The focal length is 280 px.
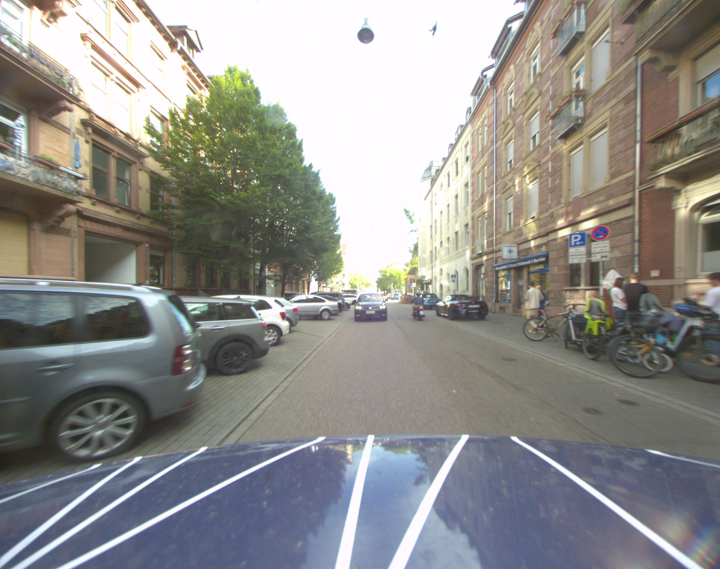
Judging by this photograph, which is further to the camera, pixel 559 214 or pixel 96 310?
pixel 559 214

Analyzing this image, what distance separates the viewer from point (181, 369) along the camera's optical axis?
3063 millimetres

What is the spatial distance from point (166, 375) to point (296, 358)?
452 cm

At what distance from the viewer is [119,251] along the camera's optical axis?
14927mm

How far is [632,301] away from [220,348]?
955 cm

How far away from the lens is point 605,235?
7.32m

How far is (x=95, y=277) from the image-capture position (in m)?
15.0

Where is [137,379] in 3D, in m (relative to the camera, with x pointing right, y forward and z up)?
(-2.12, 2.74, -0.92)

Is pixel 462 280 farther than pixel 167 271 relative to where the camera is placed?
Yes

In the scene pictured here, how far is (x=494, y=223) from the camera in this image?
60.0ft

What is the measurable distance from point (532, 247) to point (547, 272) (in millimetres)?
1787

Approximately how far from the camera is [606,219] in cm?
918

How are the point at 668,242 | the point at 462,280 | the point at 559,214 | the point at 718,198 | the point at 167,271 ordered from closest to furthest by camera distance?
the point at 718,198, the point at 668,242, the point at 559,214, the point at 167,271, the point at 462,280

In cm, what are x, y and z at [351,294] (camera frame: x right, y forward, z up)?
(-101, 3862, -142)

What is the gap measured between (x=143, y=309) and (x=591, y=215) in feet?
41.7

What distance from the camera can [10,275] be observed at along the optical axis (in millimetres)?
9739

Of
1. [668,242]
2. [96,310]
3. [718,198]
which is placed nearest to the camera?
[96,310]

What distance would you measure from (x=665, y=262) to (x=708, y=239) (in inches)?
78.8

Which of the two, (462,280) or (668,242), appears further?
(462,280)

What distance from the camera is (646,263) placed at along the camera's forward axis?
7842mm

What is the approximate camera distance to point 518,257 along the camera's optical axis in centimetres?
1508

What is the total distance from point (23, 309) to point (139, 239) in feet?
48.9

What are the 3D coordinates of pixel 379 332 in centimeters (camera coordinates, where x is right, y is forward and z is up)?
(87, 1175, -206)
